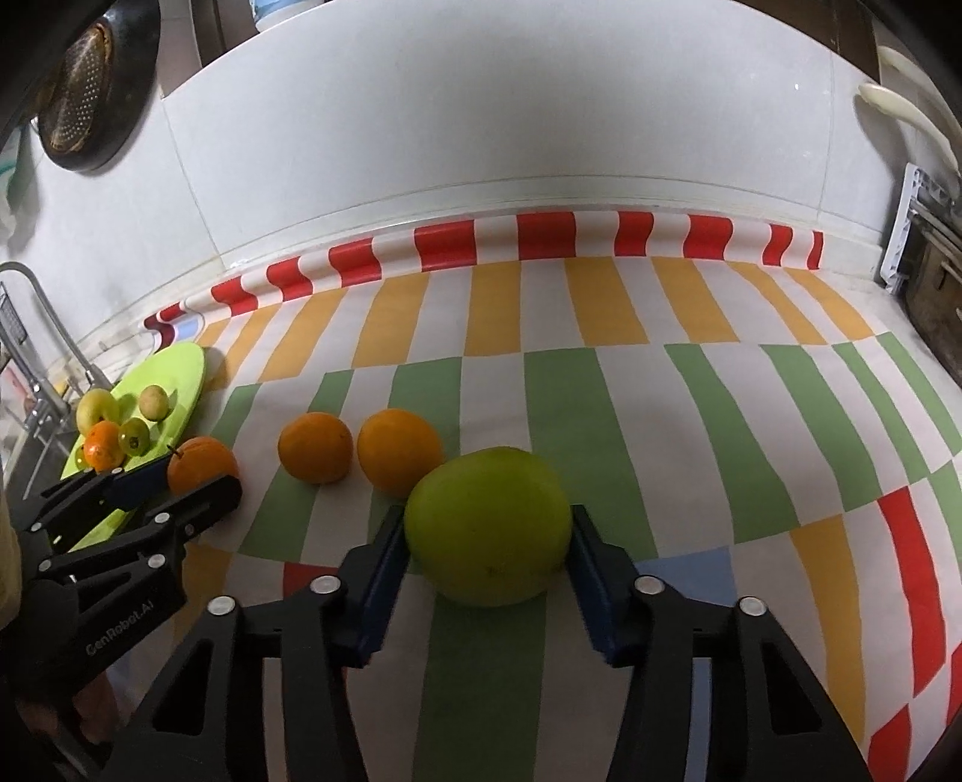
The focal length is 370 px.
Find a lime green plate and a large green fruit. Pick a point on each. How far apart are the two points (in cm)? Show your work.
Lime green plate: pixel (175, 367), depth ≈ 23.2 cm
Large green fruit: pixel (489, 520), depth ≈ 8.8 cm
Gap across the image ≈ 27.4 cm
Depth gap = 23.2 - 8.8 = 14.4 cm
Distance = √(gap across the image² + depth gap²) = √(27.4² + 14.4²) = 31.0 cm
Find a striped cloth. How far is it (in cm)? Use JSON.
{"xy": [739, 430], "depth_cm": 14.3}
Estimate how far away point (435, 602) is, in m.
0.116
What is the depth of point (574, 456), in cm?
14.9
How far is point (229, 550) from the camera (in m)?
0.135
